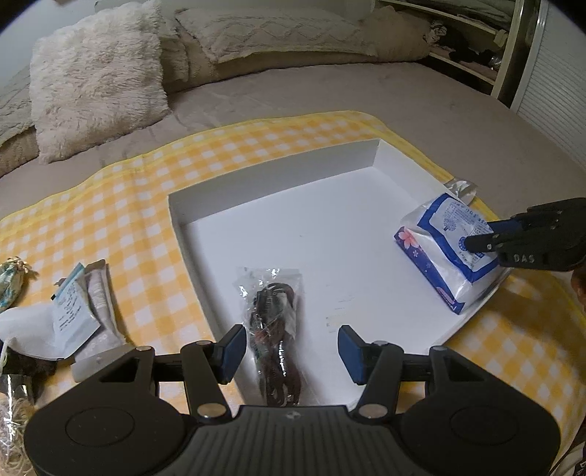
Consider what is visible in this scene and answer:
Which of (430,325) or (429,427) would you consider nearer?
(429,427)

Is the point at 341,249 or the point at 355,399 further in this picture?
the point at 341,249

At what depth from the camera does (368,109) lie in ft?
1.828

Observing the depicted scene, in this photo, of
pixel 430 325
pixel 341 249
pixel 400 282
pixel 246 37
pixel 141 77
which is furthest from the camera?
pixel 246 37

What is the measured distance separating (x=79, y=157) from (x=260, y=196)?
45.8 centimetres

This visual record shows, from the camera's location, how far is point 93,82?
361 millimetres

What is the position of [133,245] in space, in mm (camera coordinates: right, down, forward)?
(-196, -27, 296)

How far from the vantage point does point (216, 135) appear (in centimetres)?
43.3

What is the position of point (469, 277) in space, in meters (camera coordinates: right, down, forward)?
(0.178, 0.010, 0.235)

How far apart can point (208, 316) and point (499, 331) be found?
1.005 feet

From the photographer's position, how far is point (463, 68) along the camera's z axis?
0.851 m

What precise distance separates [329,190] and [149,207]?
0.250m

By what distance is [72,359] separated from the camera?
20.0 centimetres

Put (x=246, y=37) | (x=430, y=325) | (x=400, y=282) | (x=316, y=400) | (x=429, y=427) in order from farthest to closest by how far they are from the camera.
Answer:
1. (x=246, y=37)
2. (x=400, y=282)
3. (x=430, y=325)
4. (x=316, y=400)
5. (x=429, y=427)

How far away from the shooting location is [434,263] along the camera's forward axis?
0.262 meters

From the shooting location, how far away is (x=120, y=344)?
20.5cm

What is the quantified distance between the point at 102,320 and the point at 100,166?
0.354 m

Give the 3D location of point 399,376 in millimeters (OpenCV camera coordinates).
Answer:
(34, 34, 77)

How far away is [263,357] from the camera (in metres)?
0.200

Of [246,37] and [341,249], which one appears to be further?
[246,37]

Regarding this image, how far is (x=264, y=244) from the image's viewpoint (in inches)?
11.69

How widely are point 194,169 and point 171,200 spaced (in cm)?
12.7

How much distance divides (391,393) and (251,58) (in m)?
0.905
